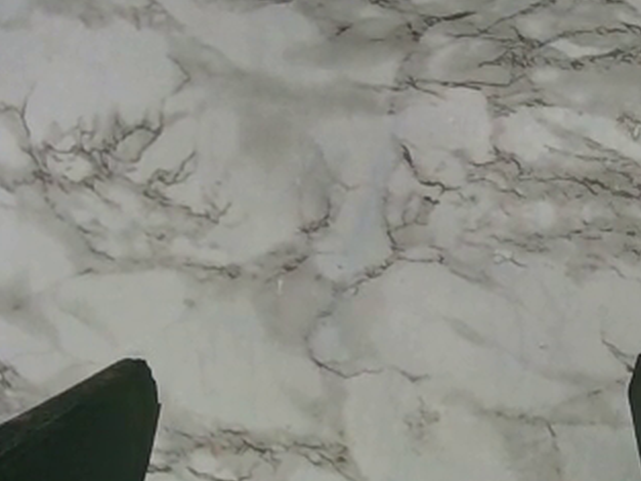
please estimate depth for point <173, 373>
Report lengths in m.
about 0.389 m
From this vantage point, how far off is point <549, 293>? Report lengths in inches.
about 11.7 in
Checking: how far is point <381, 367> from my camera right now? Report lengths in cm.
about 33.2 cm
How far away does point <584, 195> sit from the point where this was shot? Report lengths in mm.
about 291 mm
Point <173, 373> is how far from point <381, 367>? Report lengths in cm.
about 11.0 cm
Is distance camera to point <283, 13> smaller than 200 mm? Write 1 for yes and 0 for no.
0
